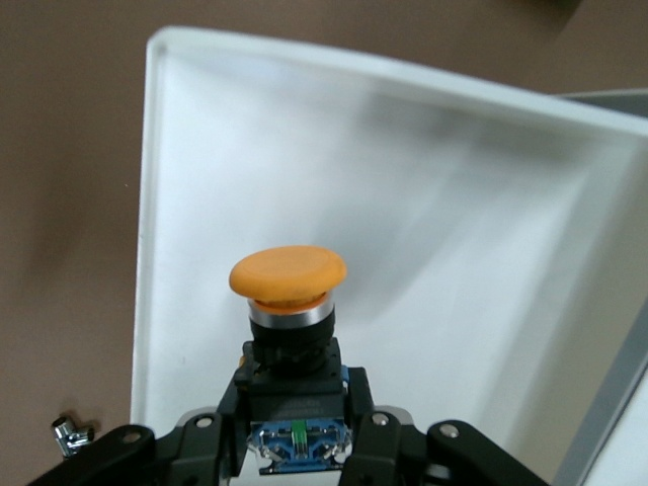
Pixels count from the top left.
**Compare the depth of the drawer tray located at <456, 253> and the orange-yellow cap located at <289, 273>; which is closer to the camera?
Options: the drawer tray | the orange-yellow cap**
the orange-yellow cap

**Camera-to-spot at <33, 333> range?
Options: 232 mm | 422 mm | 769 mm | 1402 mm**
422 mm

**I want to know how far the spot at <238, 460> is from the camera.
Options: 226 mm | 128 mm | 72 mm | 398 mm**
128 mm

**i need the depth for the spot at <246, 435>
Options: 269 mm | 37 mm | 139 mm | 72 mm**
139 mm

**Is the spot at <545, 405> more distant from the camera than 100 mm?
Options: No | Yes**
Yes

**Can you tell how far the spot at <29, 274> is from the camera?
Options: 779 mm | 398 mm**
398 mm

